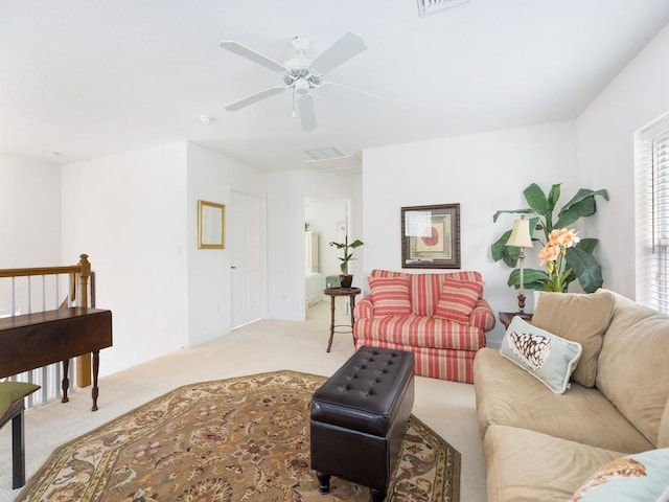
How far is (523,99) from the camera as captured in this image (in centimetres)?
286

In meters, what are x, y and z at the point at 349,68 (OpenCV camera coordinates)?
(0.11, -1.34, 2.30)

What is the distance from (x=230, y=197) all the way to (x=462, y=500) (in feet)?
14.2

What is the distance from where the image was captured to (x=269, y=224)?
544cm

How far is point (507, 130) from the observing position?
3592 millimetres

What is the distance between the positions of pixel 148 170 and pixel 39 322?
261 centimetres

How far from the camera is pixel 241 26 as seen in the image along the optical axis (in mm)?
1849

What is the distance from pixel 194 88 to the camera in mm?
2541

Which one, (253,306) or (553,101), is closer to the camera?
(553,101)

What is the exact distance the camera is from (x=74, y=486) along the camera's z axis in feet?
5.28

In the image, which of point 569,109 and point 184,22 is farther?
point 569,109

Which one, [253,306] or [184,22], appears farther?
[253,306]

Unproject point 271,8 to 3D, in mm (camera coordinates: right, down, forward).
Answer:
(-345, -1321, 1709)

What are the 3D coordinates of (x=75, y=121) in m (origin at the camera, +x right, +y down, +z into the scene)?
(-2.69, -1.34, 3.25)

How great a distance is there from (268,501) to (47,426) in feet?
5.88

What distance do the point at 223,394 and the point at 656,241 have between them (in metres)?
3.47

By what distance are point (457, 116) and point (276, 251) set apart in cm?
343

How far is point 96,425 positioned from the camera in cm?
219

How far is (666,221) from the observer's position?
2.14m

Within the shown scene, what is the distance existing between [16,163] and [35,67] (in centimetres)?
314

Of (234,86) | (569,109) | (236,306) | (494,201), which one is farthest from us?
(236,306)

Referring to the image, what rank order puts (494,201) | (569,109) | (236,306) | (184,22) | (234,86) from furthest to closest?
(236,306) > (494,201) > (569,109) > (234,86) > (184,22)

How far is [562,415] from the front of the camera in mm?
1460
